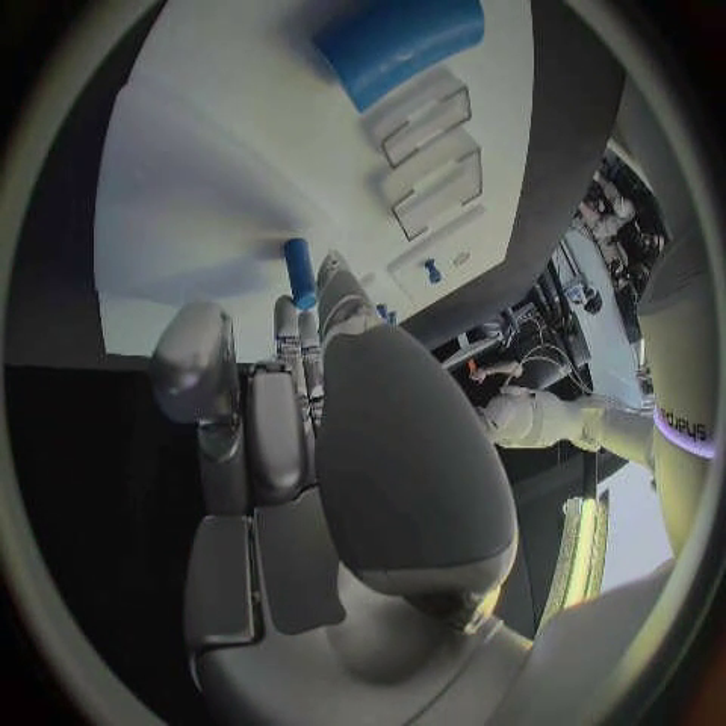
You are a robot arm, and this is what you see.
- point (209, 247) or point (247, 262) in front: Point (209, 247).
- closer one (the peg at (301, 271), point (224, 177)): Point (224, 177).
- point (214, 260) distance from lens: 0.118 meters.
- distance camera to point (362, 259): 0.183 meters.
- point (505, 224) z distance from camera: 0.192 meters.
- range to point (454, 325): 0.537 meters.
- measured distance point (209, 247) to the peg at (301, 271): 0.068 meters.
